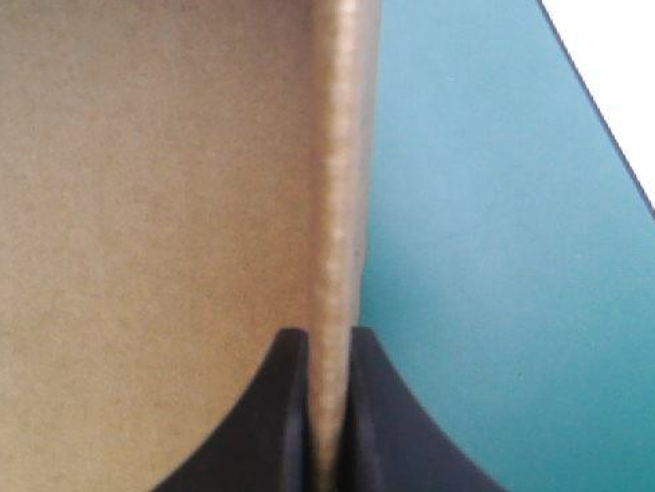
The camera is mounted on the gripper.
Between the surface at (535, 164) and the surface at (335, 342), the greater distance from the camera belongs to the surface at (535, 164).
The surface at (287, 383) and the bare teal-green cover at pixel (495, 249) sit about 19.3 cm from each other.
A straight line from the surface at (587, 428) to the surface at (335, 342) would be 21.3 cm long.
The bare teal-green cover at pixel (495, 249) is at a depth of 27.4 cm.
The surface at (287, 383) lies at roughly 9.8 cm from the camera.
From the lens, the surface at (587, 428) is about 27.6 cm away.
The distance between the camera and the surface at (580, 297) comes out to 27.4 cm.
